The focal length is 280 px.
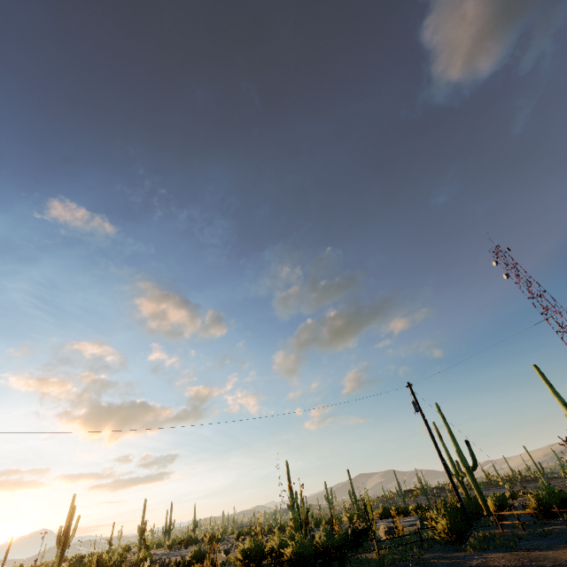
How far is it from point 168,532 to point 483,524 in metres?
86.7

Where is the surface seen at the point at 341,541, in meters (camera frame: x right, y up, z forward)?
(2.91, -12.96, 14.23)

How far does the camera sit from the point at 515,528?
1684cm

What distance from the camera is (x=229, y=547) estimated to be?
1405 inches

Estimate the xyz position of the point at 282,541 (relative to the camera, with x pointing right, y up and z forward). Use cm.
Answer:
(-9, -1658, 1820)

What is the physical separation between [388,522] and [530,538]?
107 feet

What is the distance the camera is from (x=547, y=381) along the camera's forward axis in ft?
75.5

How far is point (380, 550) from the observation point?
1555cm

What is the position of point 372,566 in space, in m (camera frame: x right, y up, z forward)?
(3.81, -12.11, 12.13)

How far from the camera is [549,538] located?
42.6 feet

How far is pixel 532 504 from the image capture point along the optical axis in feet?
57.5

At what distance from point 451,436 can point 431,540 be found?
1264cm

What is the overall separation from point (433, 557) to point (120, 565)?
1037 inches

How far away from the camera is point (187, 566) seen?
20219 mm

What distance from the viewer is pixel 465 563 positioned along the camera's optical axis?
10945 millimetres

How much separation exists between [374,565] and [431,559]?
2676 mm

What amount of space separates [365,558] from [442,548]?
159 inches

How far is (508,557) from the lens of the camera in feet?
34.5
